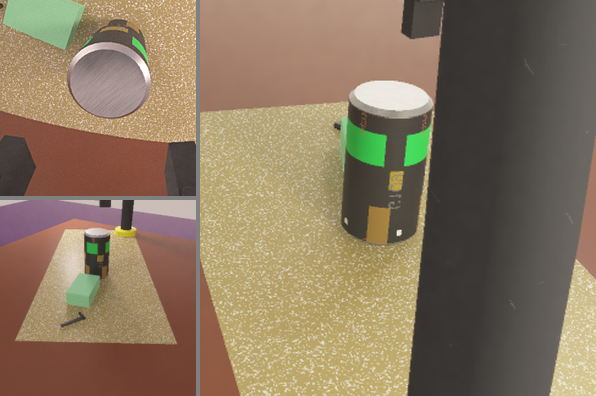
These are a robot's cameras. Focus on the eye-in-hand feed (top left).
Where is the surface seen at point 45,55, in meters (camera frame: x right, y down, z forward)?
(-0.076, -0.059, 0.288)

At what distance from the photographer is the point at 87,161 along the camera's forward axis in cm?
38.1

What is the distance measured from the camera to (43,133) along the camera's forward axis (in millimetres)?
364

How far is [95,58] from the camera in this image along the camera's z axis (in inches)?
5.83

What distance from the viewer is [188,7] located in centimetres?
22.2

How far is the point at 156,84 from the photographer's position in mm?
281

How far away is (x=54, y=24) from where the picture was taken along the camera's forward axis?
232mm

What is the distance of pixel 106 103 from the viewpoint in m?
0.165

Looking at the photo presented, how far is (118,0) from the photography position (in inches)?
9.21

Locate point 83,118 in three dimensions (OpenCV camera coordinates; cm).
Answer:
(-2.3, 3.2, 33.0)

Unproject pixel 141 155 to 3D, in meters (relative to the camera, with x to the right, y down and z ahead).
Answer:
(0.073, 0.102, 0.353)

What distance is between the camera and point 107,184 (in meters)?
0.409
